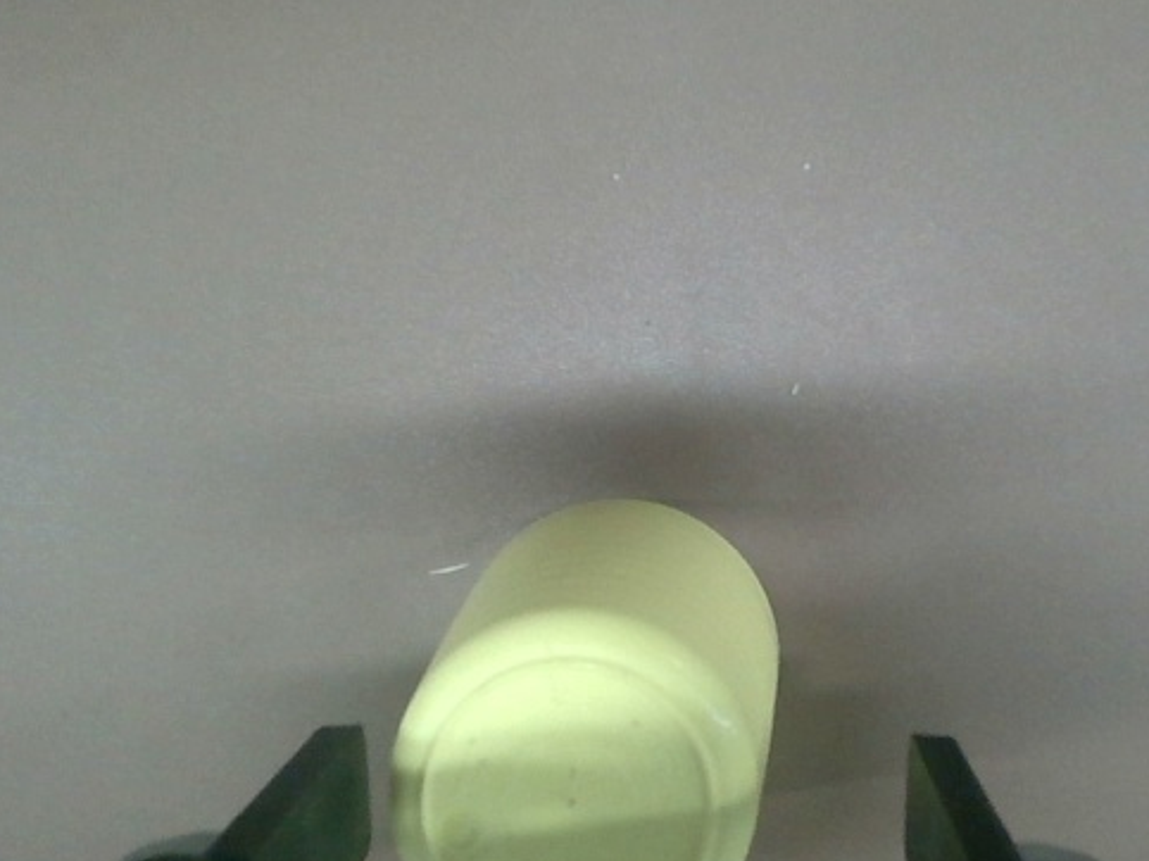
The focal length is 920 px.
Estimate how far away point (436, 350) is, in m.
0.218
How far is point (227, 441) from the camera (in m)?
0.217
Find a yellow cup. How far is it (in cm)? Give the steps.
Pixel: (584, 738)
Opposite edges: (408, 707), (763, 764)
Size in pixels = √((763 − 408)² + (764 − 707)²) = 360 px
Actual size ≈ 5.7 cm
Depth = focal length × actual size / size in pixels = 920 × 5.7 / 360 = 14.6 cm
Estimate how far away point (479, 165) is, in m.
0.217
